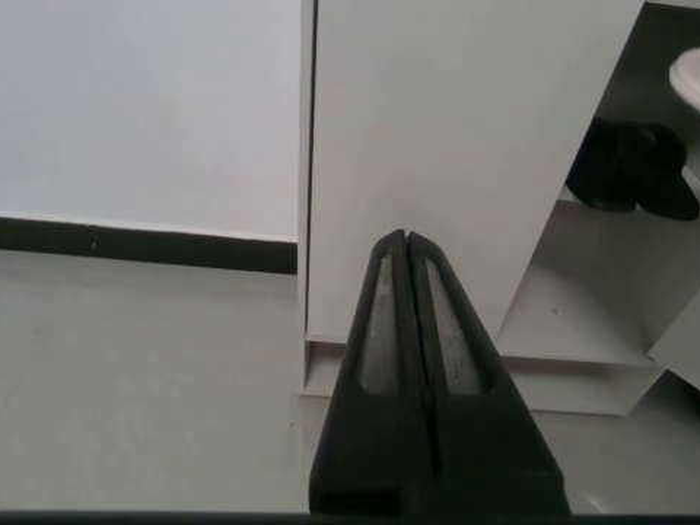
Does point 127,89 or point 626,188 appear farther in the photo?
point 127,89

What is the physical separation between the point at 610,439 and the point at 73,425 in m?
0.870

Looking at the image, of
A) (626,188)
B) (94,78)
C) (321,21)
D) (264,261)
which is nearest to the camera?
(321,21)

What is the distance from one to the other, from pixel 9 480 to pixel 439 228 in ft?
2.266

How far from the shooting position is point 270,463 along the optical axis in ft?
2.356

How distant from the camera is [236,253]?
94.6 centimetres

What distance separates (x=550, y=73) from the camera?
1.396ft

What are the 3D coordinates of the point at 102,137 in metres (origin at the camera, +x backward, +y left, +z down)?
(-0.809, 0.412, -0.209)

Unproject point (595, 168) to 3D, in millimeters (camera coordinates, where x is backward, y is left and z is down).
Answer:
(-613, -324, -124)

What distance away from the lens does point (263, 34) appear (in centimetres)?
69.2

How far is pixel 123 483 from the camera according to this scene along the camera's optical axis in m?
0.684

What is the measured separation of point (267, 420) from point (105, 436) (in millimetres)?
241

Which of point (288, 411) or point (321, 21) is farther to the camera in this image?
point (288, 411)

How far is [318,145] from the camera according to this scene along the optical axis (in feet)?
1.542

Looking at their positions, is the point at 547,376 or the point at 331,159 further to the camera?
the point at 547,376

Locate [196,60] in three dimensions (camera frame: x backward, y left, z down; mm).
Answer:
(-721, 230, -303)

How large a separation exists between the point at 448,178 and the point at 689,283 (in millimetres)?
437

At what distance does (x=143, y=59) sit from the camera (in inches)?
28.48

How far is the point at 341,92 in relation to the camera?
43.6 centimetres

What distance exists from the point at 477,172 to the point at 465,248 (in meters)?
0.104

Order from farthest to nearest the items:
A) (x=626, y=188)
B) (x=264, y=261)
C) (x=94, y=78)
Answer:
(x=264, y=261) → (x=94, y=78) → (x=626, y=188)

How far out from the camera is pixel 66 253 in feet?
3.135

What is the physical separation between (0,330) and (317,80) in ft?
2.508
